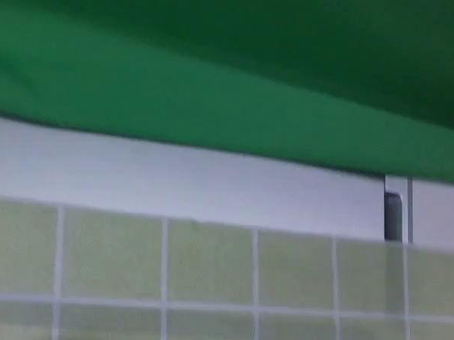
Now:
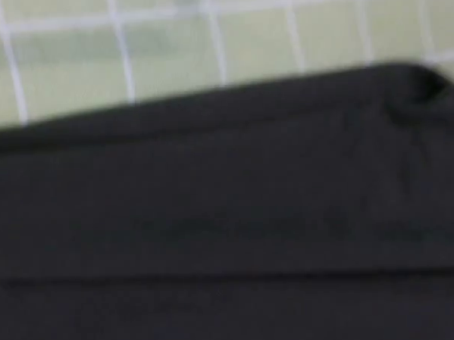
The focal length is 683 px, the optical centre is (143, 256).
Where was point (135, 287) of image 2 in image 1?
out of view
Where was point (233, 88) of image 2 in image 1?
out of view
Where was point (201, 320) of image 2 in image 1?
out of view
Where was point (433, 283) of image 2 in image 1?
out of view
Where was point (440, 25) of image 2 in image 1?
out of view
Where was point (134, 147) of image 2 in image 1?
out of view
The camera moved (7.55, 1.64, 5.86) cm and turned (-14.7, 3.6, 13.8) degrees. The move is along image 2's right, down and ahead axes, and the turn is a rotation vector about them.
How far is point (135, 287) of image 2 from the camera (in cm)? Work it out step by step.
Match in image 1: out of view, so can't triangulate
Depth ≈ 26.8 cm
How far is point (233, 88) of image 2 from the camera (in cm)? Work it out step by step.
Match in image 1: out of view, so can't triangulate
Depth ≈ 29.4 cm
